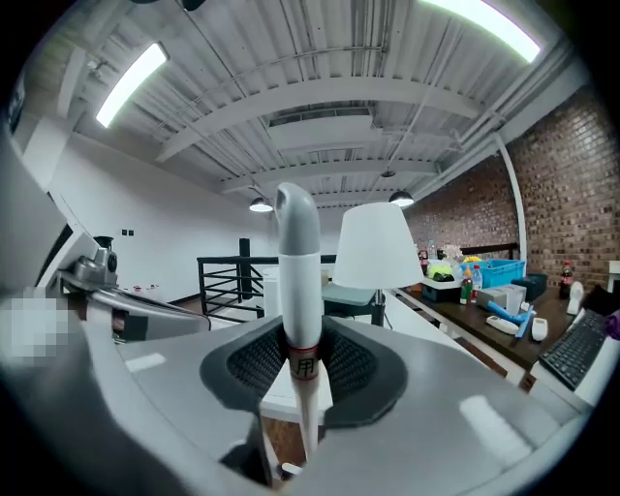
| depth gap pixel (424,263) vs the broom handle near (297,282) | 0.68 m |
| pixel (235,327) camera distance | 0.07 m |
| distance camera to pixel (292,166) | 3.06 m |
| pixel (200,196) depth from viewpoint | 2.73 m |
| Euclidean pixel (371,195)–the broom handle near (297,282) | 4.93 m |
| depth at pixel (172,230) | 2.16 m |
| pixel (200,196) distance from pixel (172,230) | 0.99 m |
